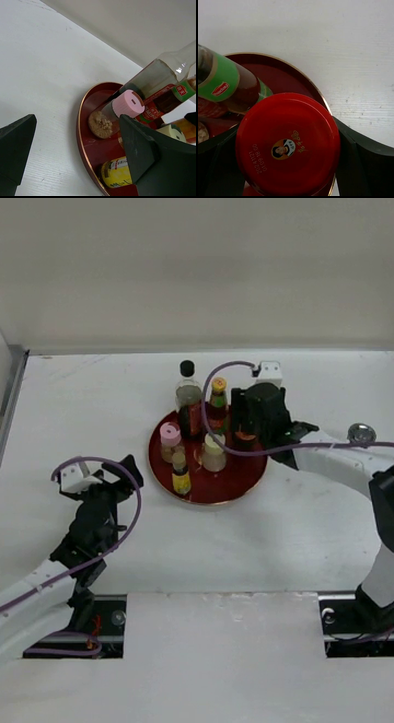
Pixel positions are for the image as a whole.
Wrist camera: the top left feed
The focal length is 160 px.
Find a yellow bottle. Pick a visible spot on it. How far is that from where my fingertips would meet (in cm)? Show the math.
Where the fingertips would meet: at (76, 118), depth ≈ 14.9 cm
Yellow bottle: at (115, 173), depth ≈ 24.9 cm
Forward = object depth - fingertip depth = 24.9 - 14.9 = 10.0 cm
Right of the fingertips ≈ 5.8 cm
Down from the fingertips ≈ 9.9 cm
Total distance = √(forward² + right² + down²) = √(10.0² + 5.8² + 9.9²) = 15.2 cm
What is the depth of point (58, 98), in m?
0.334
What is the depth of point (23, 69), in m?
0.326
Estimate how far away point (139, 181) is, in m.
0.098
